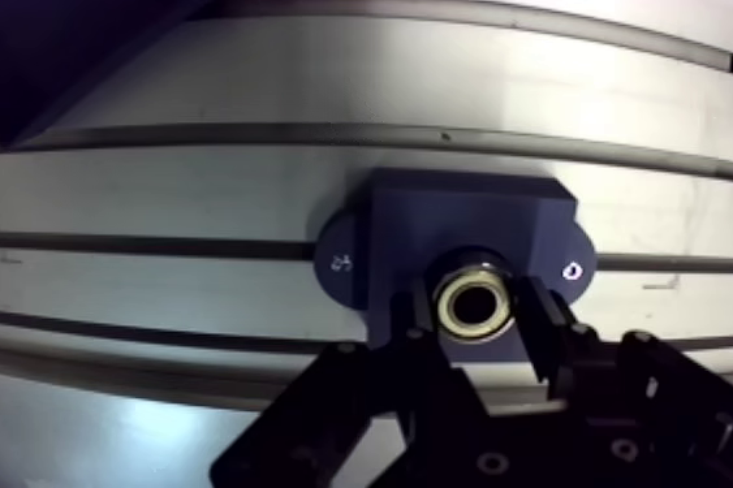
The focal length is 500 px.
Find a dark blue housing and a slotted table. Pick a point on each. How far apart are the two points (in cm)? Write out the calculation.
Dark blue housing: at (458, 230), depth ≈ 17.8 cm
Slotted table: at (163, 181), depth ≈ 19.2 cm
Gap across the image ≈ 12.0 cm
Depth gap = 19.2 - 17.8 = 1.4 cm
Straight-line distance = √(gap across the image² + depth gap²) = √(12.0² + 1.4²) = 12.1 cm
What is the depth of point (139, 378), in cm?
23.4
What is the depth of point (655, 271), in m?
0.217
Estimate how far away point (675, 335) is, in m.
0.232
